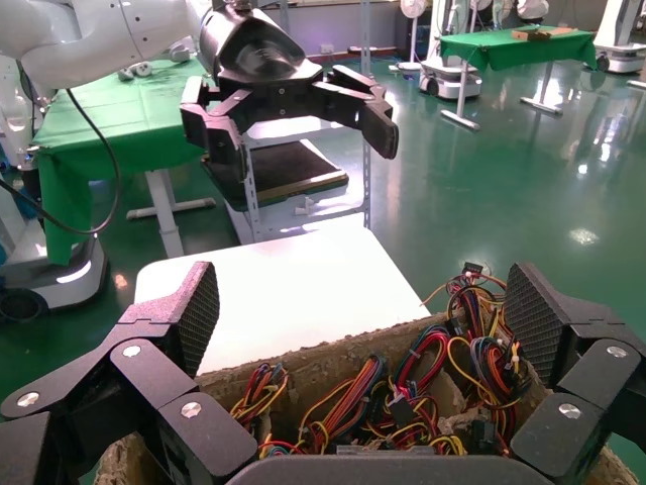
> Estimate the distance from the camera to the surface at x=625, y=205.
The surface at x=625, y=205 sits about 244 centimeters away.
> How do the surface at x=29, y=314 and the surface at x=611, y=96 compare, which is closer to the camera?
The closer one is the surface at x=29, y=314.
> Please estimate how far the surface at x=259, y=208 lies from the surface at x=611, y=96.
Best guess: 409 centimeters.
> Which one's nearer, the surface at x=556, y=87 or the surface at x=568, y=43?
The surface at x=568, y=43, I think.
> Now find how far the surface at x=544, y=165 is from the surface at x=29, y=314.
301 centimeters or so.
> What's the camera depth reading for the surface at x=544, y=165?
It's about 292 centimeters away.
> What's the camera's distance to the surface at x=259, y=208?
About 177 centimeters from the camera.
